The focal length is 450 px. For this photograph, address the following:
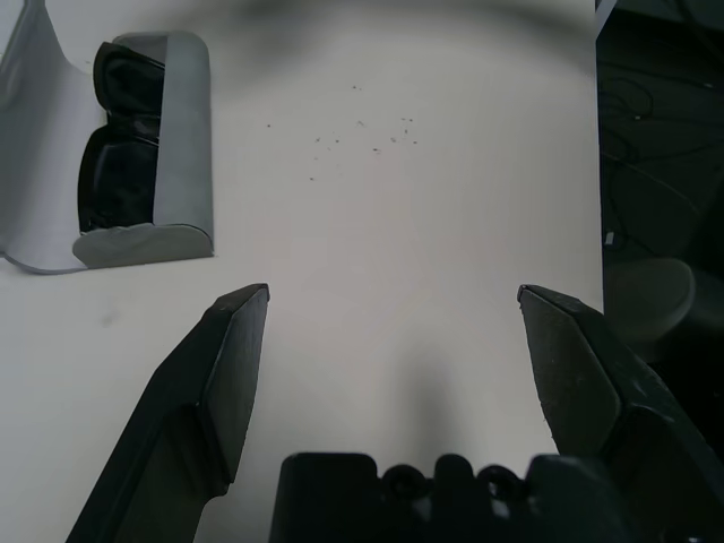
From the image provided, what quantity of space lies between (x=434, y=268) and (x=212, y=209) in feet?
0.37

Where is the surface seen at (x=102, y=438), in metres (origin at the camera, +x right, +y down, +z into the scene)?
(-0.095, 0.061, 0.160)

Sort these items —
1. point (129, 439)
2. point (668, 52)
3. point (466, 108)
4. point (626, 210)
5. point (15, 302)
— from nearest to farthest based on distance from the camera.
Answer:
point (129, 439)
point (15, 302)
point (466, 108)
point (626, 210)
point (668, 52)

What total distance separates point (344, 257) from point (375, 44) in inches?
7.51

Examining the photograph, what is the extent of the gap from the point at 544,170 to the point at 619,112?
168.6 centimetres

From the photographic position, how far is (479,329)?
0.20 metres

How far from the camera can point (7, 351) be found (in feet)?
0.57

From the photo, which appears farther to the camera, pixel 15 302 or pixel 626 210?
pixel 626 210

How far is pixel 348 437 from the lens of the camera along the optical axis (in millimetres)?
166

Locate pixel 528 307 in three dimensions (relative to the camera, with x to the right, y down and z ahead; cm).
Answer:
(4.4, 1.0, 11.6)

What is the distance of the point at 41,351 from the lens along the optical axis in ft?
0.58

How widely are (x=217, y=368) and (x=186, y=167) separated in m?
0.15

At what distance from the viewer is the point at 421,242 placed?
22.0 centimetres

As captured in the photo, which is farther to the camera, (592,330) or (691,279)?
(691,279)

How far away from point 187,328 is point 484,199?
0.16 meters

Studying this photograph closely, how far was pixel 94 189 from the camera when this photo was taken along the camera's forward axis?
19.7 centimetres

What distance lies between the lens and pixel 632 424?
0.08 m

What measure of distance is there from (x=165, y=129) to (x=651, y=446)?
226mm

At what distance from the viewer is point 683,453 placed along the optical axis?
6.7 cm

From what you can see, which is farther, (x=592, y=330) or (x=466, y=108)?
(x=466, y=108)

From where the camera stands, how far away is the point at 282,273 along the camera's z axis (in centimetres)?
20.5

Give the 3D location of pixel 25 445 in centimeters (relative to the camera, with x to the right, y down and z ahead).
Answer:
(-12.0, 6.3, 15.6)

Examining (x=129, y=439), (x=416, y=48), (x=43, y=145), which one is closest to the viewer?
(x=129, y=439)
